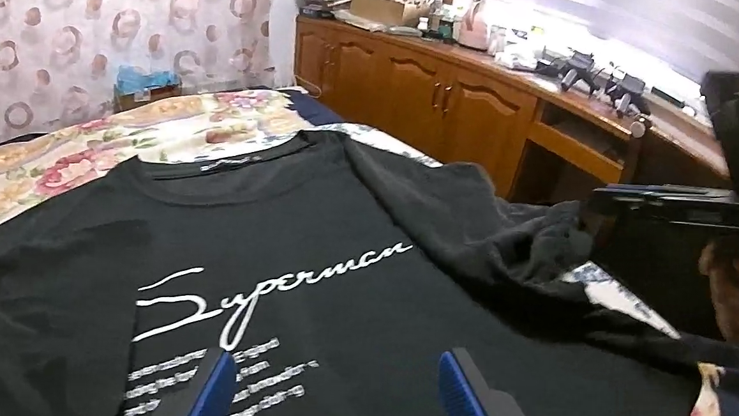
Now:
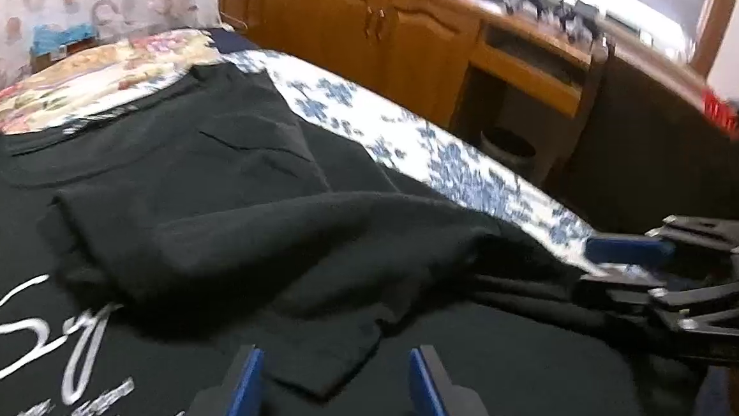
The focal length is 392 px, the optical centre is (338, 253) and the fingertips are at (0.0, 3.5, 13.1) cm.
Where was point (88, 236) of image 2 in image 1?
[236, 245]
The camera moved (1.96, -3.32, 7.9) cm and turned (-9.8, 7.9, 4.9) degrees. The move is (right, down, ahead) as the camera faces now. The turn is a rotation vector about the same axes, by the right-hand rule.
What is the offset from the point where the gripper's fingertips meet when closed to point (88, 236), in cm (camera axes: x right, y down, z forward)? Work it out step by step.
In image 1: (236, 245)
Lens distortion: too large to triangulate
Depth ≈ 13.7 cm
Right of the camera ≈ -10.2 cm
Down from the camera ≈ -0.7 cm
Offset = (right, down, depth) - fingertips = (-10.2, -0.7, 13.7) - (0.0, 3.5, 13.1) = (-10.2, -4.2, 0.6) cm
Between the fingers? no
